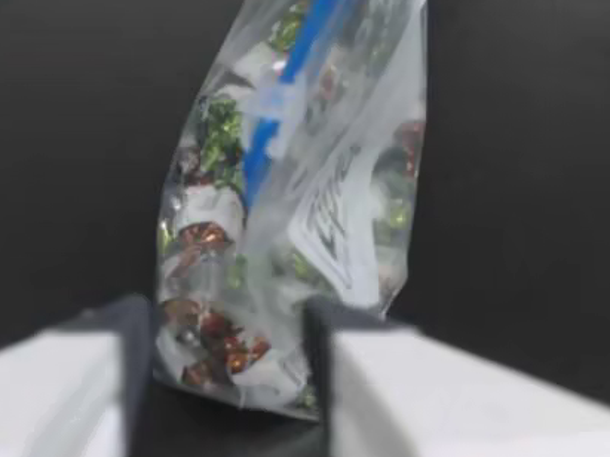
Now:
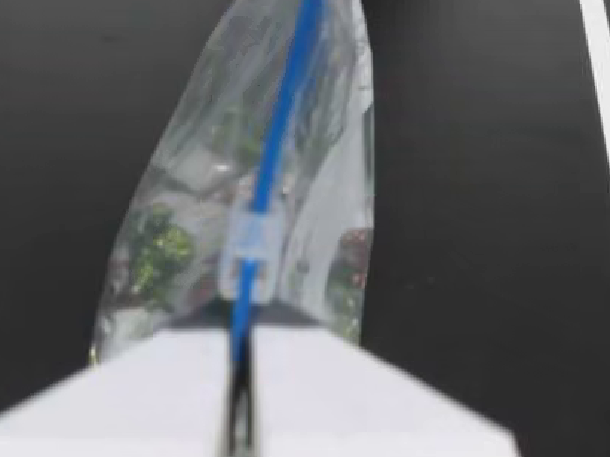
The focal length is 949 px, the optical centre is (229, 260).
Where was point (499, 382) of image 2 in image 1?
[542, 269]
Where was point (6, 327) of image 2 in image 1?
[86, 210]
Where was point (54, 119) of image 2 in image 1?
[124, 25]
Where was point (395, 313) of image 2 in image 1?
[446, 206]
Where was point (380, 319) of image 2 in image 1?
[432, 211]
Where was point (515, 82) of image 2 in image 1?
out of view
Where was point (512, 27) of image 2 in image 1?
out of view
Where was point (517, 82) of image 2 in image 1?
out of view
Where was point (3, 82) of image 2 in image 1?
out of view
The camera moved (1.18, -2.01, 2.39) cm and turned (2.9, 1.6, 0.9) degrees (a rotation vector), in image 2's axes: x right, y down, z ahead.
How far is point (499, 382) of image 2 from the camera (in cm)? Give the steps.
Match in image 1: (542, 269)
Lens distortion: small
Corrected for the turn = (542, 269) rotated by (-2.9, -1.6, -0.9) degrees = (514, 312)
Shift in y = 312 − 382 = -70 px
Pixels from centre = 312 − 260 = 52 px
Depth = (focal length × move down − pixels from centre × move ahead) / shift = (949 × (-2.01) − 52 × 2.39) / (-70) = (-1907.49 − 124.28) / (-70) = -2031.77 / (-70) = 29.0 cm
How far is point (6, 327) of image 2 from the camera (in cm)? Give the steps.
Match in image 1: (86, 210)
Lens distortion: small
Corrected for the turn = (86, 210) rotated by (-2.9, -1.6, -0.9) degrees = (59, 260)
Shift in y = 260 − 327 = -67 px
Pixels from centre = 260 − 260 = 0 px
Depth = (focal length × move down − pixels from centre × move ahead) / shift = (949 × (-2.01) − 0 × 2.39) / (-67) = (-1907.49 − 0) / (-67) = -1907.49 / (-67) = 28.5 cm
